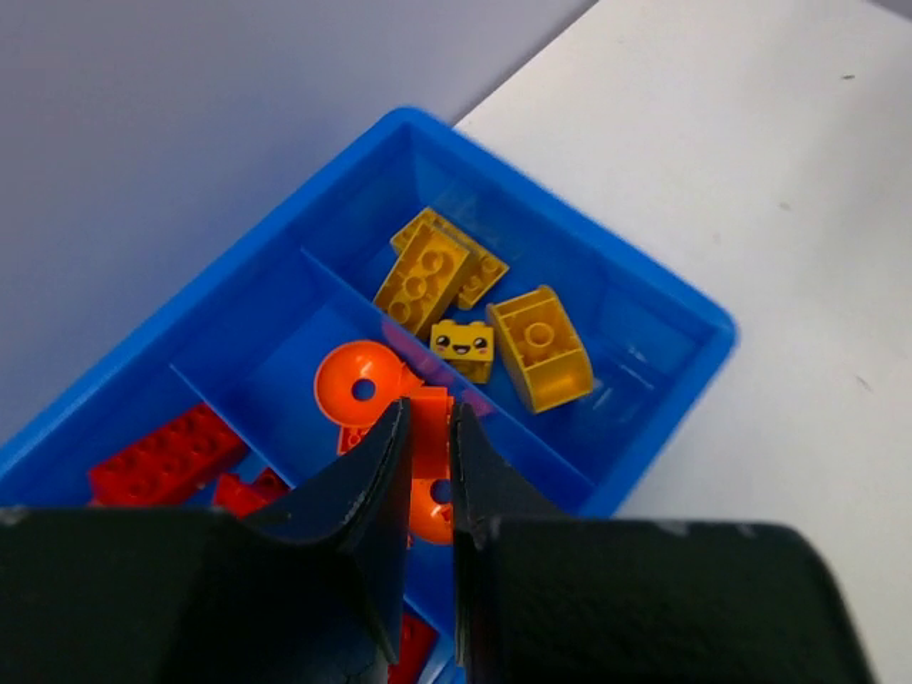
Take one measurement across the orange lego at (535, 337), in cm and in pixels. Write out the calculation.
True span ≈ 6.1 cm
Endpoints: (518, 297), (565, 403)
Span in pixels = √((565 − 518)² + (403 − 297)²) = 116 px
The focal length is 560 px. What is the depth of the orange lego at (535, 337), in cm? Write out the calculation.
Depth = focal length × true span ÷ span in pixels = 560 × 6.1 ÷ 116 = 29.4 cm
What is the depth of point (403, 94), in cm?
33.3
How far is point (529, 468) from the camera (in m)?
0.27
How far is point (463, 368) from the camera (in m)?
0.29
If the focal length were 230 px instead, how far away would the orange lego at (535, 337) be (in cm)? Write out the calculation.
Depth = focal length × true span ÷ span in pixels = 230 × 6.1 ÷ 116 = 12.1 cm
